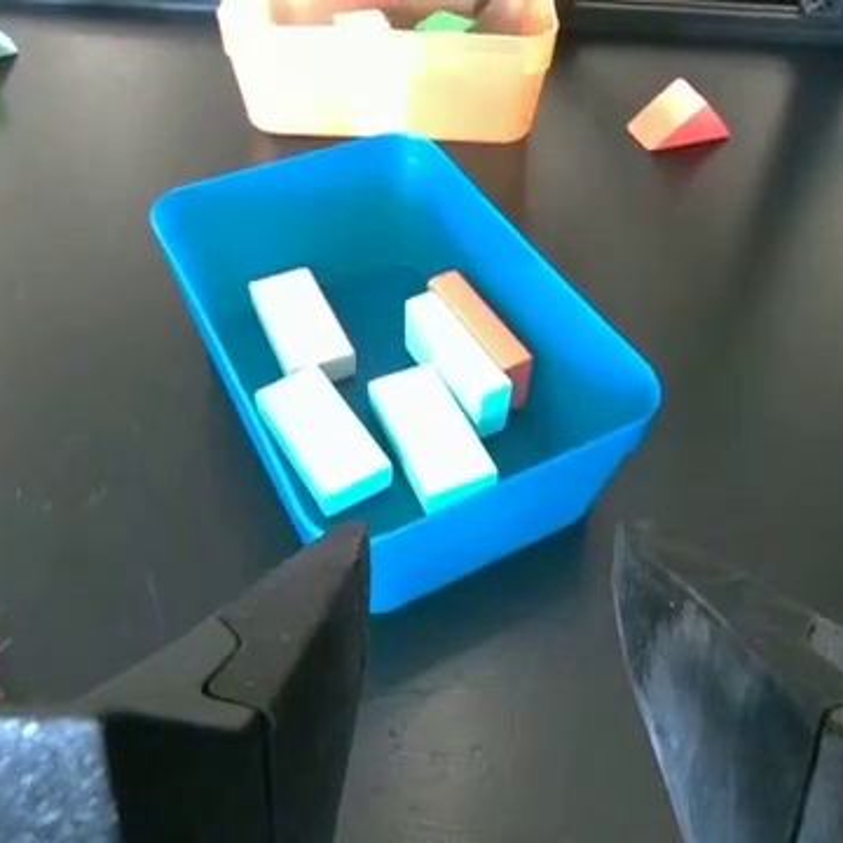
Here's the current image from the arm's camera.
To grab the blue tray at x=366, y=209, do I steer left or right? Left.
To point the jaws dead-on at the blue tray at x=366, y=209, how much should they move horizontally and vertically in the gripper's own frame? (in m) Go 0.041 m to the left and 0.030 m up.
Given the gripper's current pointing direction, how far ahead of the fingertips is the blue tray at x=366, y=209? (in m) About 0.270 m, forward only.
